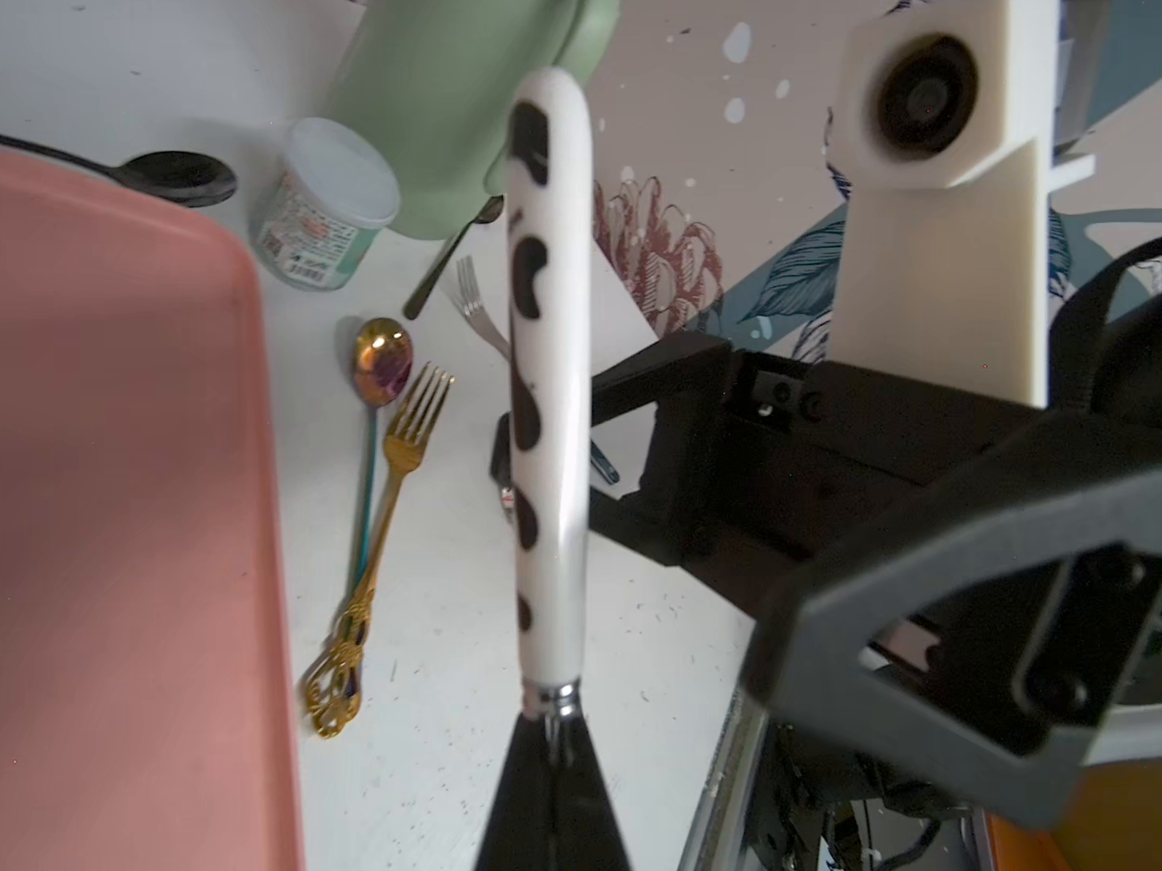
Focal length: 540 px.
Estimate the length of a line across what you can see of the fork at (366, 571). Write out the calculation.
True size ≈ 21.1 cm
Endpoints: (319, 734), (428, 364)
Size in the image = √((428 − 319)² + (734 − 364)²) = 386 px
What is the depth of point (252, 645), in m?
0.234
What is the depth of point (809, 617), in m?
0.064
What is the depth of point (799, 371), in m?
0.159
